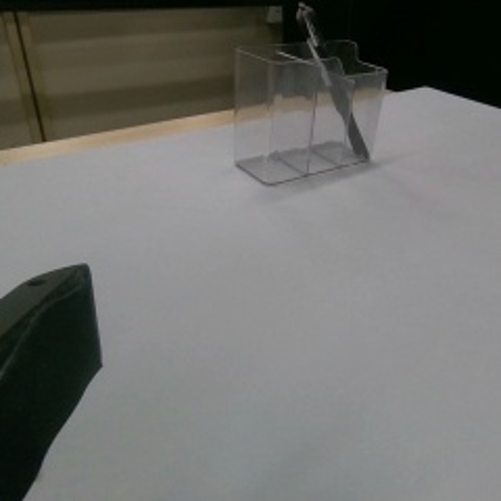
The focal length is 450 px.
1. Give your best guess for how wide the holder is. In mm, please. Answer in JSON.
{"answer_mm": 133}
